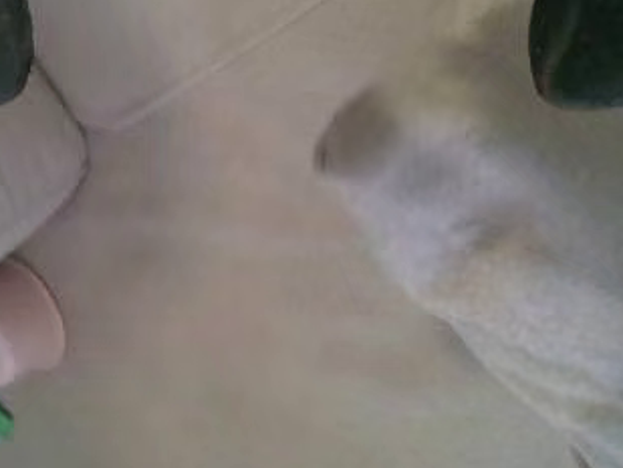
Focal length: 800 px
Could you estimate how far point (440, 115) is from the camera (millimeters)? Just the number. 126
What's the extra depth of point (355, 418) beyond point (613, 400) (millimeters)? Just the number. 266
How far does the camera sit from point (619, 186) (millimeters)? Just the number. 129
Less than 500 mm from the camera: is that where point (182, 67) is? yes
Are the camera and point (307, 29) separated by more than 500 mm? no
Could you tell me how far apart point (619, 186) and point (440, 115) really are (millimeters)? Just the number. 29
Say whether point (404, 212) is located less than 310 mm from the camera that shot this. yes
Give an estimate of the distance between point (182, 67) and point (613, 400). (Unit: millimeters) Just the number. 246
